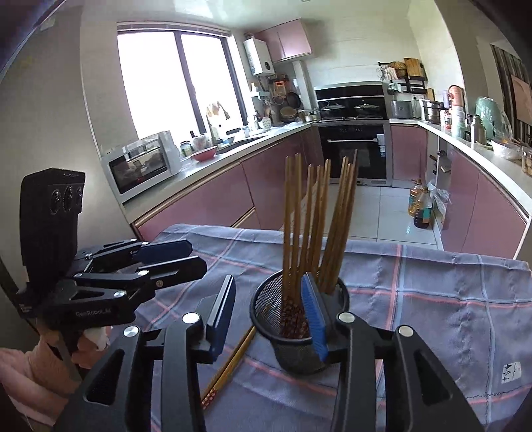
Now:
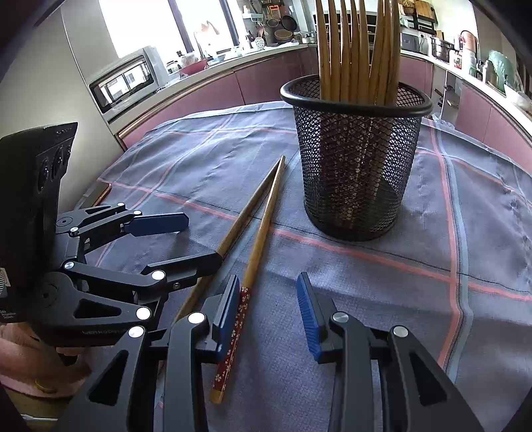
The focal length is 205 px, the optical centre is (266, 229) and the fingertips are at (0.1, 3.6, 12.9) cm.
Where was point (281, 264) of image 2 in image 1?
[253, 384]
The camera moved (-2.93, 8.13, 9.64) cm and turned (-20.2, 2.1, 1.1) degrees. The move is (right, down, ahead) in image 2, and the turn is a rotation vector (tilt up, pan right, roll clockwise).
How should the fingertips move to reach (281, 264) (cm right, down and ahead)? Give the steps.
Match in image 1: (253, 384)
Lens distortion: too large to triangulate
Depth by eye ≈ 14.0 cm
Right of the camera = (x - centre x) * depth / focal length = (281 - 266) * 14.0 / 205 = 1.0 cm
Down from the camera = (y - centre y) * depth / focal length = (264 - 229) * 14.0 / 205 = 2.4 cm
From the fingertips = (right, down, depth) - fingertips = (1.0, 2.4, 14.0) - (0.1, 3.6, 12.9) = (0.9, -1.2, 1.1) cm
If I closed now, would that point be between the fingertips? maybe
